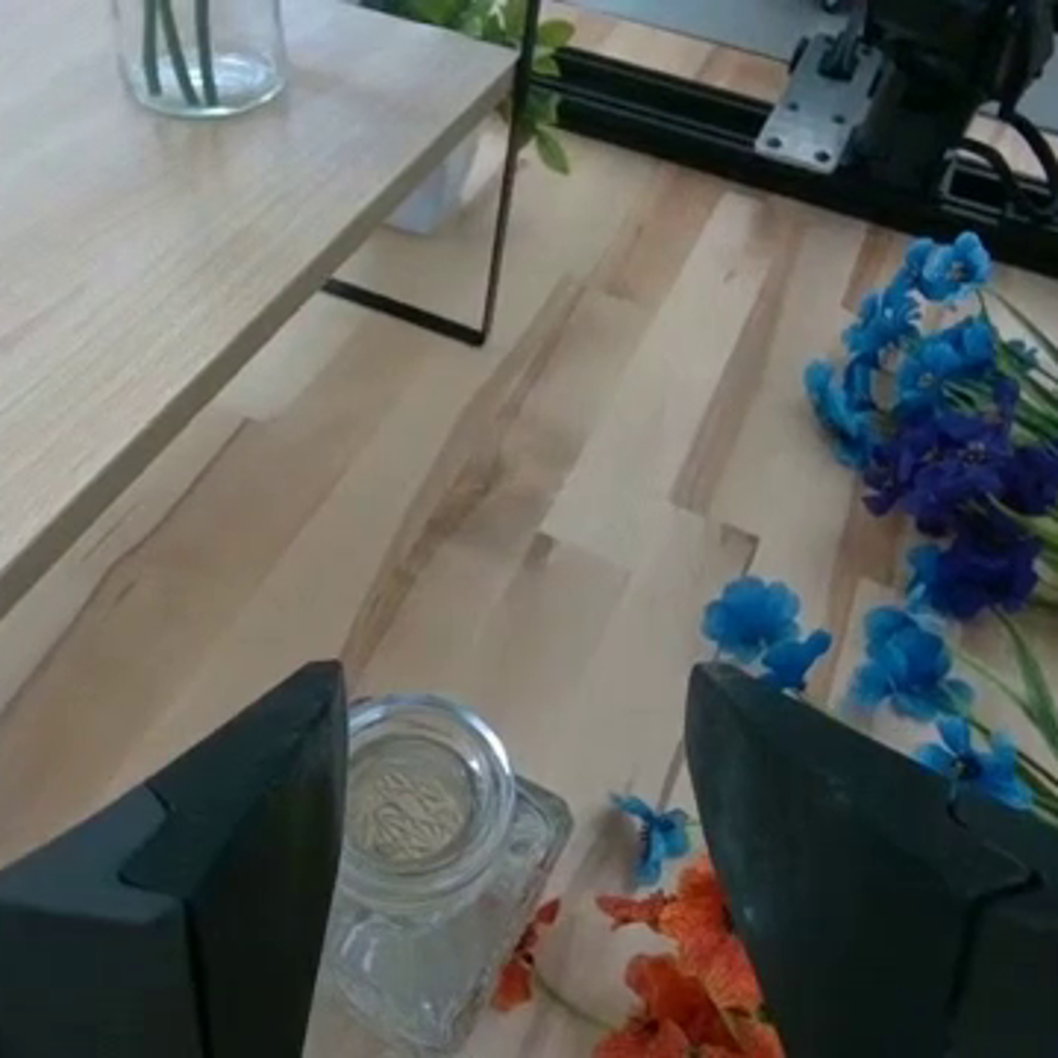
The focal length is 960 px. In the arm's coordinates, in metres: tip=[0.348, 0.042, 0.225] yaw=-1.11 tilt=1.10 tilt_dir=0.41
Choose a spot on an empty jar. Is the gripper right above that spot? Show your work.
Empty jar: at (421, 865)
Going straight down, the gripper lands at: (420, 1027)
Gap right in the picture ≈ -0.003 m
Gap up in the picture ≈ 0.021 m
Picture right, in the arm's axes = (cos(yaw), sin(yaw)) = (cos(-1.11), sin(-1.11)) = (0.445, -0.896)
Picture up, in the arm's axes = (-sin(yaw), cos(yaw)) = (0.896, 0.445)
Move = gap right · picture right + gap up · picture up = -0.003 · (0.445, -0.896) + 0.021 · (0.896, 0.445) = (0.017, 0.012) m
Target = tip + move = (0.348, 0.042) + (0.017, 0.012) = (0.365, 0.054) m
Length of the move = √(0.017² + 0.012²) = 0.021 m
Lined up (within 0.02 m)? 0.021 ≥ 0.02, so no
